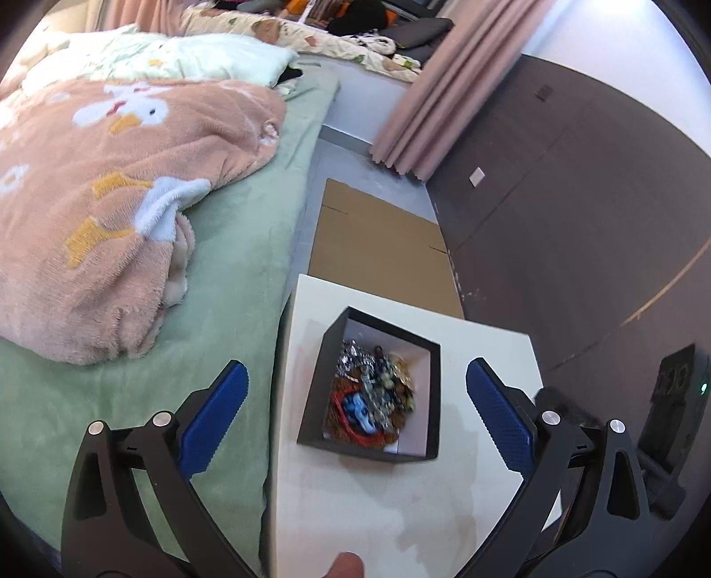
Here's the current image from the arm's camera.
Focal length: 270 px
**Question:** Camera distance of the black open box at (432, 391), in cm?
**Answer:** 23.6cm

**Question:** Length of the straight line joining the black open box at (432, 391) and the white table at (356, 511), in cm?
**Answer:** 13.6cm

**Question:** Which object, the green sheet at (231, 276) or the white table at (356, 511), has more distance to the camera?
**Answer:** The green sheet

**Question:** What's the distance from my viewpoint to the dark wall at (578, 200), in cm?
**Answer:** 69.0cm

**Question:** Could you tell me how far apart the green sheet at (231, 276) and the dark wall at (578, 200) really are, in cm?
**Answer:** 104.7cm

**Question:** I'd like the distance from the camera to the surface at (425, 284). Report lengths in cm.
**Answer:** 113.6cm

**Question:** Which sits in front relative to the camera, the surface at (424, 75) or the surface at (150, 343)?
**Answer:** The surface at (150, 343)

